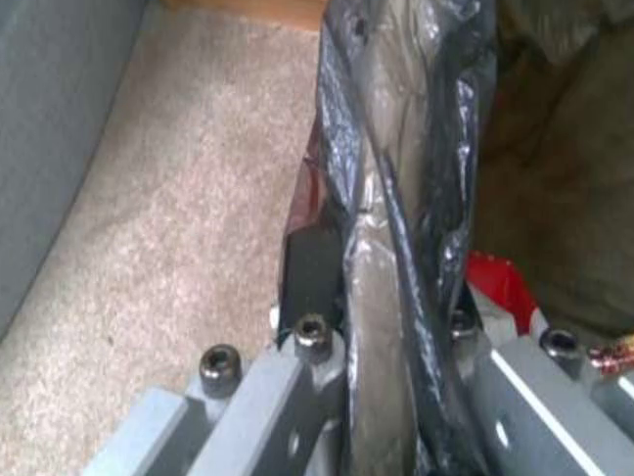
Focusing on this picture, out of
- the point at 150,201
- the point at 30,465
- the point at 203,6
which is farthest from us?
the point at 203,6

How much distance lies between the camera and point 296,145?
1.967 ft

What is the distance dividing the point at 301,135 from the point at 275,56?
12.0 cm

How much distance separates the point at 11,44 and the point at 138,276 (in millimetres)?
237

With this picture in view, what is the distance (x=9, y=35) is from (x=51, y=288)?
0.757 ft

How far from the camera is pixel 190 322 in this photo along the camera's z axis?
55.0 centimetres

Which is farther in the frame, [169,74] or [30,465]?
[169,74]

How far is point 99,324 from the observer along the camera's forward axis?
57.1 centimetres

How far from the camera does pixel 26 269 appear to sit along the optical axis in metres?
0.589

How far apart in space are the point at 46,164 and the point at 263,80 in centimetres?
28.5

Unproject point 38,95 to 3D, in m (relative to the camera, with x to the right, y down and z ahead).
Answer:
(-0.328, -0.126, 0.552)

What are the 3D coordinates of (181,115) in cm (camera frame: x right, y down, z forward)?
(-18.8, -12.8, 65.5)

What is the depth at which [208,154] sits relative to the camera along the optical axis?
24.56 inches

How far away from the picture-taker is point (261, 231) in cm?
57.2

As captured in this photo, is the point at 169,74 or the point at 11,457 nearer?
the point at 11,457

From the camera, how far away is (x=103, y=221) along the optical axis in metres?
0.617

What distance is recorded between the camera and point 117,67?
0.665 metres

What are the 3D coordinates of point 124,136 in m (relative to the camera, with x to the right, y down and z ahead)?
(-0.267, -0.106, 0.657)

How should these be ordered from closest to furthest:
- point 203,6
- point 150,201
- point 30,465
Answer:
point 30,465 < point 150,201 < point 203,6

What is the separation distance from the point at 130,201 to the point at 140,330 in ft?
0.448

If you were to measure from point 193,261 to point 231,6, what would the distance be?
0.300 meters

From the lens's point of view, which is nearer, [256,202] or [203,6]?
[256,202]

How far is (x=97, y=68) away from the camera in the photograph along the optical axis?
630mm
